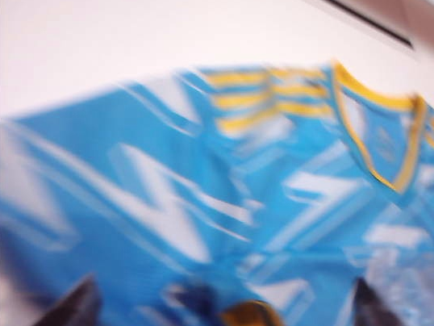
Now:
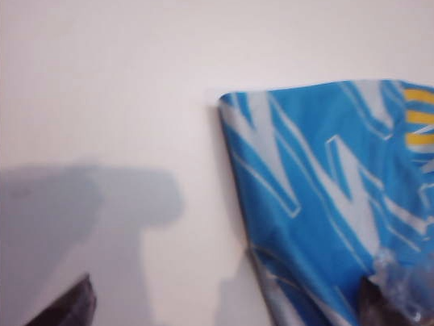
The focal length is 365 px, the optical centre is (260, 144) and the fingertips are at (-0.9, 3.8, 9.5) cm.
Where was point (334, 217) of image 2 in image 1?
[139, 233]
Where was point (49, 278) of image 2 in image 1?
out of view
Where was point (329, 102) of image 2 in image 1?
[111, 110]
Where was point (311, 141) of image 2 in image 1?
[91, 160]
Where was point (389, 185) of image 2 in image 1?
[203, 180]
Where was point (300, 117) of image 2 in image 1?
[69, 137]
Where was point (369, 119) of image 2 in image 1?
[169, 118]
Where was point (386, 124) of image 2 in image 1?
[193, 118]
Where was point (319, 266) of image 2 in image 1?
[115, 292]
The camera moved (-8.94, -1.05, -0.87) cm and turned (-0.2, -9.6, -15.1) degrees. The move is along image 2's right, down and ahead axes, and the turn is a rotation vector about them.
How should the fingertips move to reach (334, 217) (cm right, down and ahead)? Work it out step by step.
Same point in image 1: (139, 233)
Lens distortion: small
Without the rotation = (139, 233) rotated by (0.2, 9.6, 15.1) degrees = (186, 203)
Parallax in x = 186 - 334 = -148 px
Pixels from centre = 186 - 260 = -74 px
Depth = (focal length * move right - pixels from centre * move ahead) / parallax = (365 * (-8.94) - (-74) * (-0.87)) / (-148) = (-3263.1 - 64.38) / (-148) = -3327.48 / (-148) = 22.5 cm
Right of the camera = (x - centre x) * depth / focal length = (334 - 260) * 22.5 / 365 = 4.6 cm
Down from the camera = (y - centre y) * depth / focal length = (217 - 144) * 22.5 / 365 = 4.5 cm
From the fingertips = (right, down, depth) - fingertips = (4.6, 4.5, 22.5) - (-0.9, 3.8, 9.5) = (5.5, 0.7, 13.0) cm
Between the fingers? no
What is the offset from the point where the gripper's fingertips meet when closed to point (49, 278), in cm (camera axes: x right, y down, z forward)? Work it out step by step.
Same point in image 1: out of view, so can't triangulate
Depth ≈ 14.6 cm
Right of the camera = (x - centre x) * depth / focal length = (49 - 260) * 14.6 / 365 = -8.4 cm
Down from the camera = (y - centre y) * depth / focal length = (278 - 144) * 14.6 / 365 = 5.4 cm
From the fingertips = (right, down, depth) - fingertips = (-8.4, 5.4, 14.6) - (-0.9, 3.8, 9.5) = (-7.5, 1.6, 5.1) cm
Between the fingers? no
